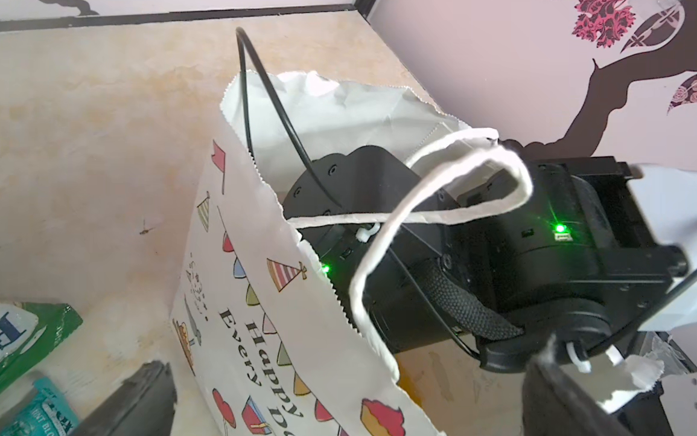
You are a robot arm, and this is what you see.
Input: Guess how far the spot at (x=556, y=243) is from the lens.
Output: Somewhere near 186 mm.
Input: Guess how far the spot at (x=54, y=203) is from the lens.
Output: Somewhere near 389 mm.
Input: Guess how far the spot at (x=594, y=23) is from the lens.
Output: Somewhere near 605 mm.
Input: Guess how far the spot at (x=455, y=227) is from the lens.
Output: Somewhere near 214 mm.
